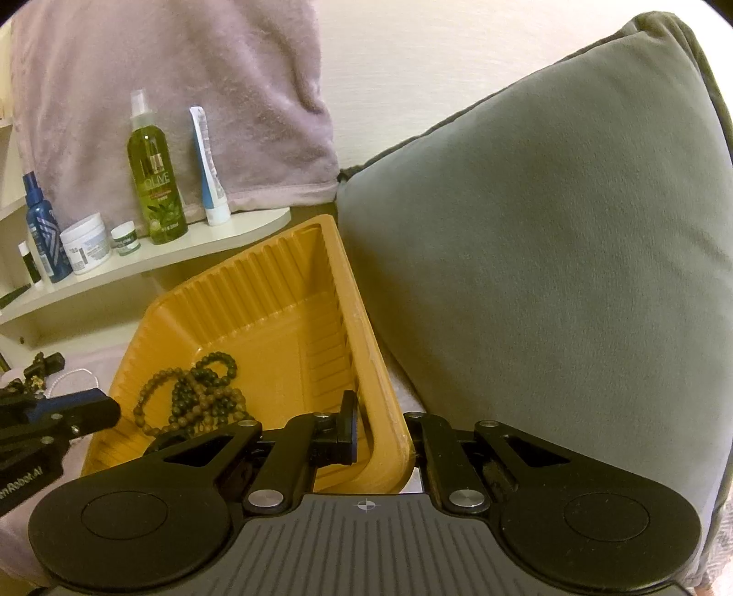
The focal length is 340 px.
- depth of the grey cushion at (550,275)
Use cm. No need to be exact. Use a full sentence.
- The grey cushion at (550,275) is at a depth of 15 cm.
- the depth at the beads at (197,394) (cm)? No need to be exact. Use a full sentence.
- The beads at (197,394) has a depth from the camera of 24 cm.
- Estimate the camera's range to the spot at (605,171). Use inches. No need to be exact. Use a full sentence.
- Along the camera's viewing axis, the spot at (605,171) is 5 in out.
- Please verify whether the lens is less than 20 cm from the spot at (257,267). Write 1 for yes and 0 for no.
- 0
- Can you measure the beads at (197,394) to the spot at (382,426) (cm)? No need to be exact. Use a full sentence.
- Measured point to point, the beads at (197,394) and the spot at (382,426) are 20 cm apart.
